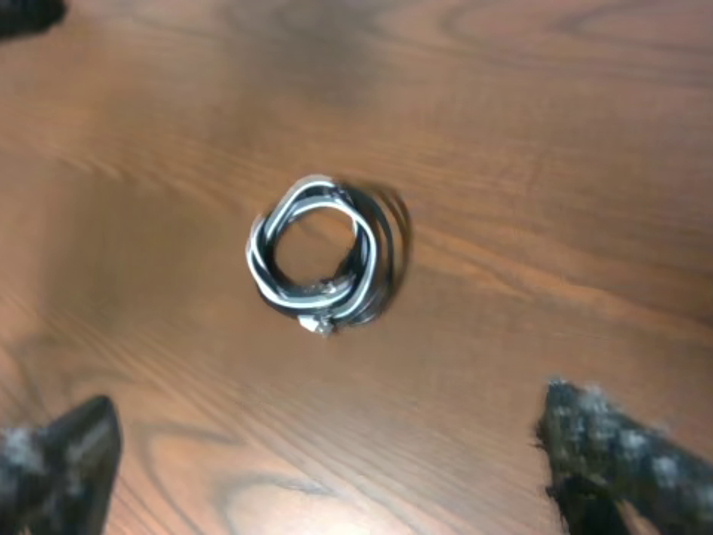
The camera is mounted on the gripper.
**What's the range from the camera to the spot at pixel (x=409, y=110)?**
17.5 inches.

**Give the depth of the spot at pixel (x=703, y=231) relative to the camera.**
13.2 inches.

**Verify: the spot at pixel (x=91, y=321) has smaller depth from the camera than the spot at pixel (x=673, y=260).**
Nope.

